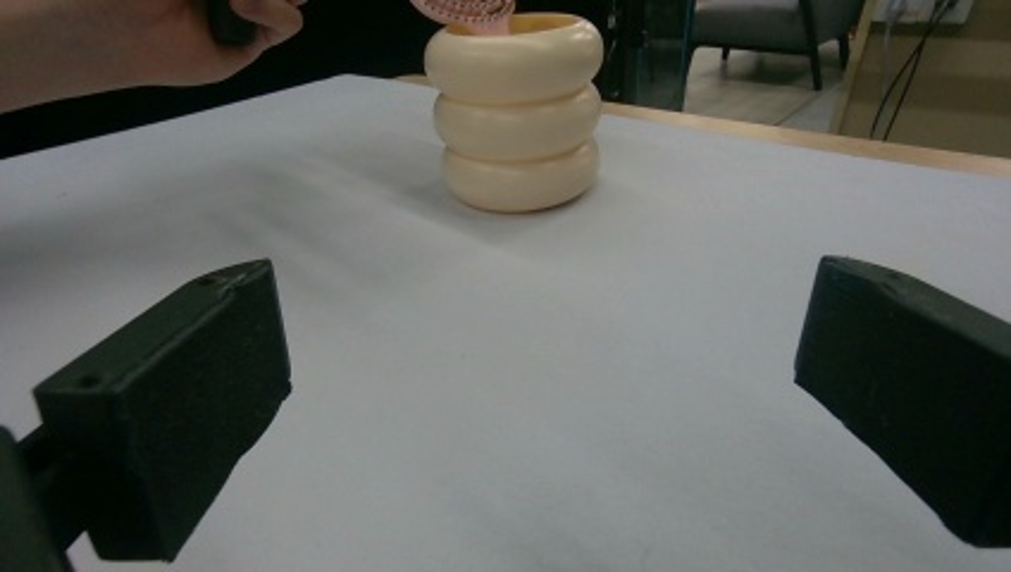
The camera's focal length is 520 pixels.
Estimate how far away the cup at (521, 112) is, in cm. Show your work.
Actual size ≈ 9.7 cm
Edges: (432, 112), (599, 112)
Size in pixels = 599 - 432 = 167 px
Distance from the camera = focal length · actual size / size in pixels = 520 · 9.7 / 167 = 30.2 cm
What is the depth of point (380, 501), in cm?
16.0
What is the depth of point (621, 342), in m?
0.214
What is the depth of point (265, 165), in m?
0.419
